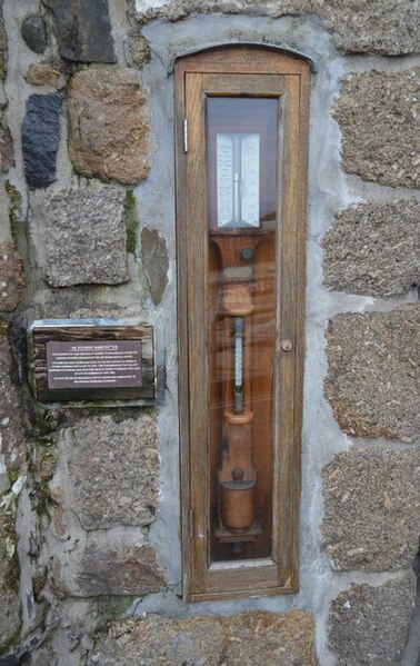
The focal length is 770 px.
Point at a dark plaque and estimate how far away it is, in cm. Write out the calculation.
Location: (92, 361)
Edge pixels: (33, 359), (153, 364)
Apparent span = √((153 - 33)² + (364 - 359)²) = 120 px
Real span ≈ 26.8 cm
Distance from the camera = focal length · real span / apparent span = 770 · 26.8 / 120 = 172.0 cm
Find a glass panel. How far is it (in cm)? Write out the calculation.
Location: (240, 321)
Edge pixels: (240, 558), (243, 98)
Apparent span = √((243 - 240)² + (558 - 98)²) = 460 px
Real span ≈ 107.0 cm
Distance from the camera = focal length · real span / apparent span = 770 · 107.0 / 460 = 179.1 cm
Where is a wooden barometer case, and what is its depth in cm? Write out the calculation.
Location: (242, 317)
Edge pixels: (238, 593), (242, 46)
Apparent span = √((242 - 238)² + (593 - 46)²) = 547 px
Real span ≈ 126.1 cm
Distance from the camera = focal length · real span / apparent span = 770 · 126.1 / 547 = 177.5 cm
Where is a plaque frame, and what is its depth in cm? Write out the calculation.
Location: (88, 336)
Edge pixels: (28, 350), (160, 373)
Apparent span = √((160 - 28)² + (373 - 350)²) = 134 px
Real span ≈ 29.9 cm
Distance from the camera = focal length · real span / apparent span = 770 · 29.9 / 134 = 171.8 cm
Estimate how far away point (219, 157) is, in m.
1.737
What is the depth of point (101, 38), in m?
1.657
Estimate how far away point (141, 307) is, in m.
1.751
